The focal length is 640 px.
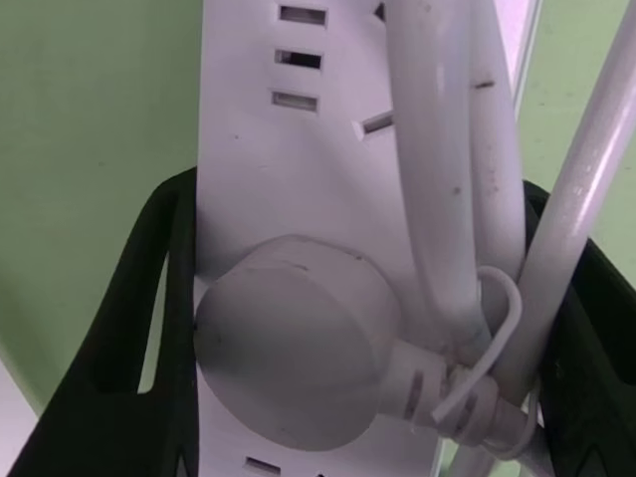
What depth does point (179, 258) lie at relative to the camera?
10.7cm

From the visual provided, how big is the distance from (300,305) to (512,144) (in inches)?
1.60

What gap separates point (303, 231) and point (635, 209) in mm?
77

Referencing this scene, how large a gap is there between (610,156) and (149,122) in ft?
0.308

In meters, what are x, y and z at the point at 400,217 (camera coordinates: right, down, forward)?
(0.013, -0.003, 0.105)

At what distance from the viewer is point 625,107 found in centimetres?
8.7

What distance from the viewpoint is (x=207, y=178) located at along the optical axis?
0.372ft

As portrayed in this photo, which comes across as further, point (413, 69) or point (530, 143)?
point (530, 143)

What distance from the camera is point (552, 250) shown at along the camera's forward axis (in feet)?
0.315

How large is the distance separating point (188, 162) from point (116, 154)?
1.6 cm

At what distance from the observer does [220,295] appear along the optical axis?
4.13 inches

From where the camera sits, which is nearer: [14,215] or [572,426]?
[572,426]

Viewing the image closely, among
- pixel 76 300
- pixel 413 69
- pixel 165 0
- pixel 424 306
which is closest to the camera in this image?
pixel 413 69

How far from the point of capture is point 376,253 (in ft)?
0.355

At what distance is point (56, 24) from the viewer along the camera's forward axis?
0.134 m

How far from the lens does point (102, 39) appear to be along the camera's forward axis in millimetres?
134

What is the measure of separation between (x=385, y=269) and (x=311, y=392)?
0.024 meters

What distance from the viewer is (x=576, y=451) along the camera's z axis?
9.2 cm

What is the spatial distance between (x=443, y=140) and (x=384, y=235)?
2.3 cm

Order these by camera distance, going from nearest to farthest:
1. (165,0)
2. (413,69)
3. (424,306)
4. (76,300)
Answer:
(413,69), (424,306), (165,0), (76,300)

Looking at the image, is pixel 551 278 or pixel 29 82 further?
pixel 29 82

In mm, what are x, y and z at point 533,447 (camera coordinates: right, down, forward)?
(34, 33, 103)

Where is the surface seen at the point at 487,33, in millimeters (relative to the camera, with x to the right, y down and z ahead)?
(24, -29, 90)
